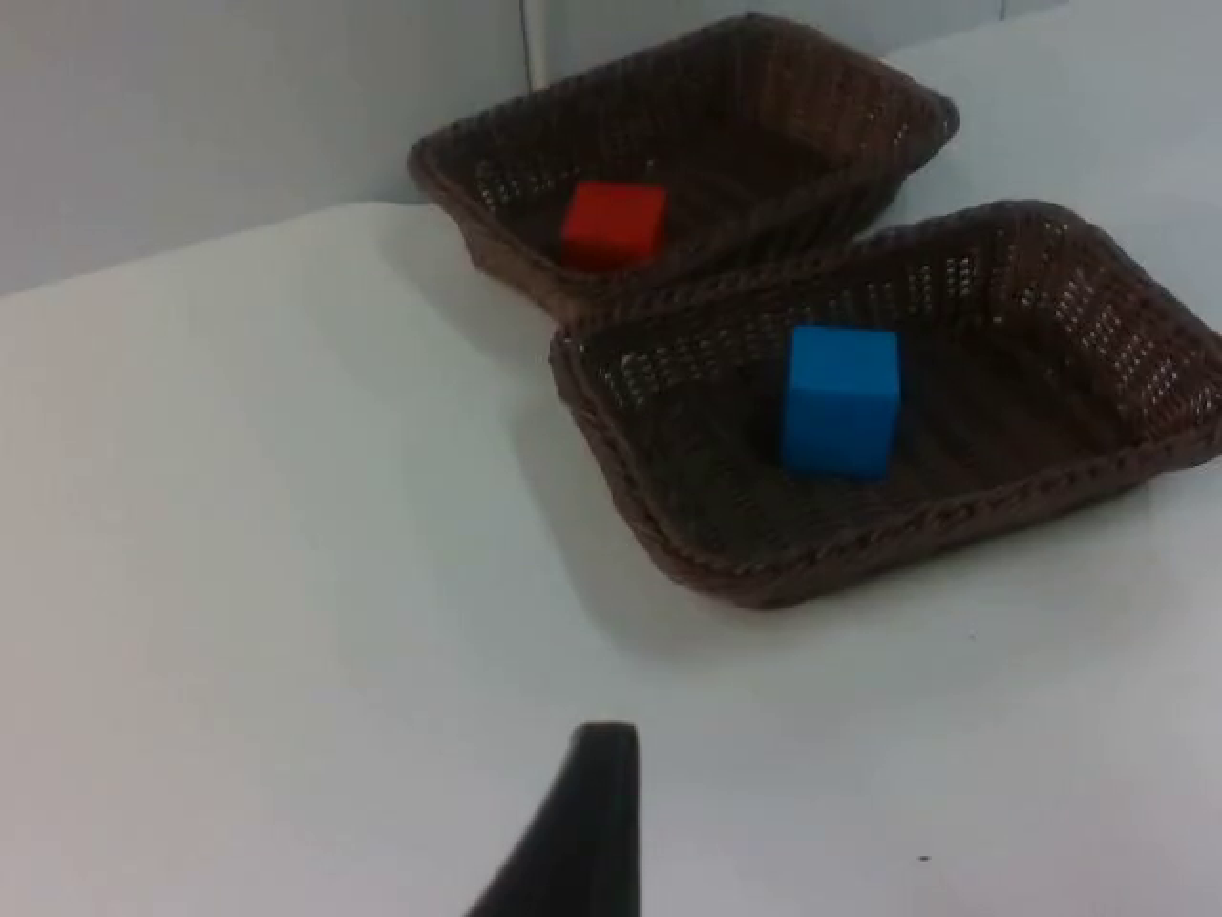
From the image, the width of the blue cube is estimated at 5.2 cm.
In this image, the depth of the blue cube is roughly 52.7 cm.
